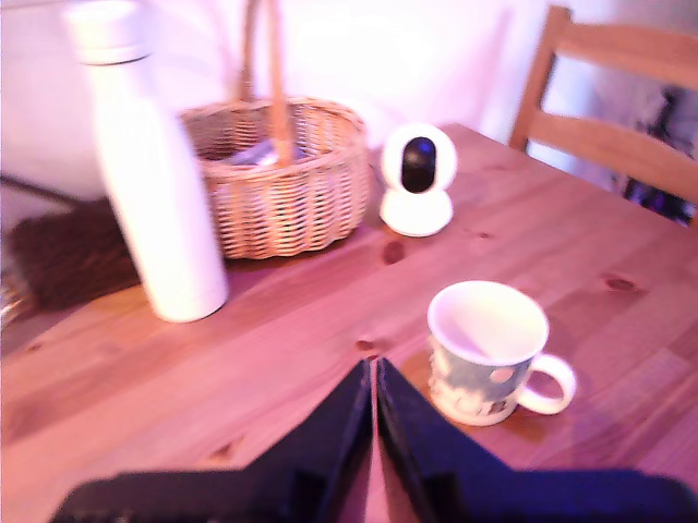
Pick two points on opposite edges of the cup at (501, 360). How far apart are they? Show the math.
Real size ≈ 9.9 cm
Edge pixels: (500, 284), (502, 419)
Size in the image = √((502 - 500)² + (419 - 284)²) = 135 px
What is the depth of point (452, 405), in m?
0.359
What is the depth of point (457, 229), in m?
0.557
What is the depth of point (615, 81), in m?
0.988
